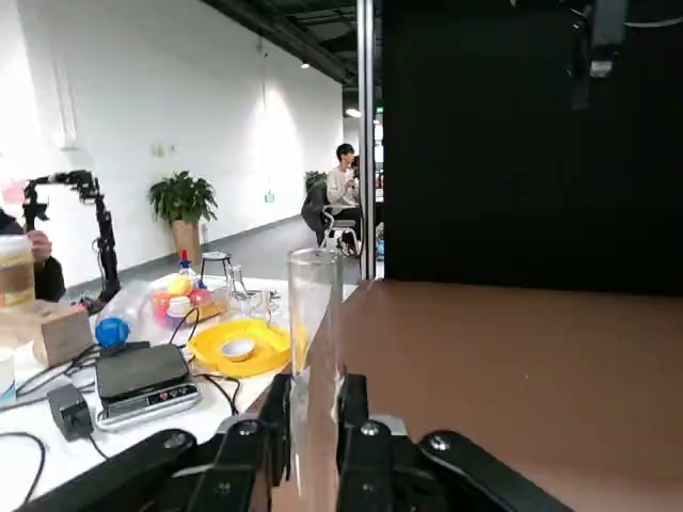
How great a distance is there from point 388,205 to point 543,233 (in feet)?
1.47

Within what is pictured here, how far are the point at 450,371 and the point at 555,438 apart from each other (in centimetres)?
21.2

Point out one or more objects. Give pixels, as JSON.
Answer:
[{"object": "seated person", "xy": [345, 187]}, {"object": "clear glass test tube", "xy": [314, 320]}]

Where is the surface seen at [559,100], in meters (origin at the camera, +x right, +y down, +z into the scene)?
(0.570, -0.425, 1.083)

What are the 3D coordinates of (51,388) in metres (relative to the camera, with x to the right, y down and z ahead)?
(-0.507, 0.221, 0.714)

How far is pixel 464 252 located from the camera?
124.1 centimetres

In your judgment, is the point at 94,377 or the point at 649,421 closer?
the point at 649,421

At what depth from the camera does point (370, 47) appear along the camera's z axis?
1.15 m

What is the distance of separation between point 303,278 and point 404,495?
2.57 inches

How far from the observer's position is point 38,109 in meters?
3.25

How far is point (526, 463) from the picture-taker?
51.0 centimetres

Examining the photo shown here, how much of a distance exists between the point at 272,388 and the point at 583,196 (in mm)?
1204

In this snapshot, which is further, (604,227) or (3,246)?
(604,227)

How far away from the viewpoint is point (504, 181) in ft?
3.82

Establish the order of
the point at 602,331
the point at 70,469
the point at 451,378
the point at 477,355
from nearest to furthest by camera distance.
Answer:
the point at 70,469 < the point at 451,378 < the point at 477,355 < the point at 602,331

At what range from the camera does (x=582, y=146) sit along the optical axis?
3.572ft

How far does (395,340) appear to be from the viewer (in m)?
0.88

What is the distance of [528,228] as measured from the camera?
1.17m
